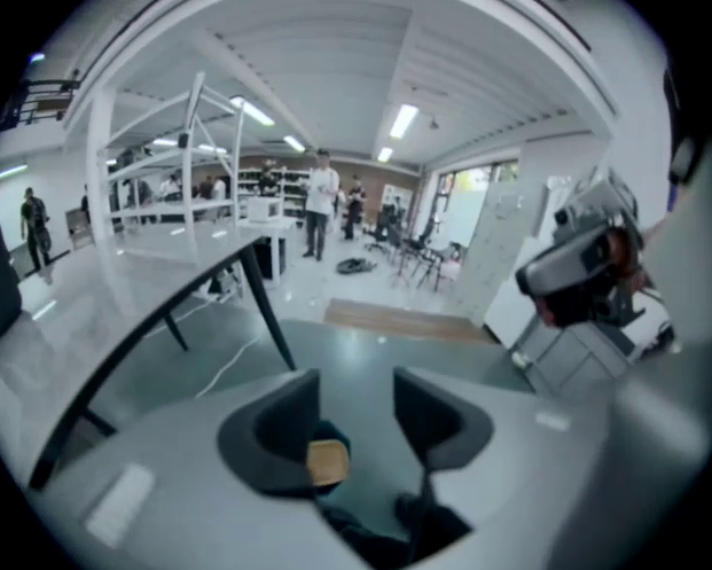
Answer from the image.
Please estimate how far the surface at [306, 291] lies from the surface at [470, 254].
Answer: 2.20 m
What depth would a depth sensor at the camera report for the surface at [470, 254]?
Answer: 2.07 m
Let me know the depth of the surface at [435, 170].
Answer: 4.27 m
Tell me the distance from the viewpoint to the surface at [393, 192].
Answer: 5.49 m
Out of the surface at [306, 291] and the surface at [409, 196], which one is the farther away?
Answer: the surface at [409, 196]
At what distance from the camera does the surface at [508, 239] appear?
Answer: 1.44 m
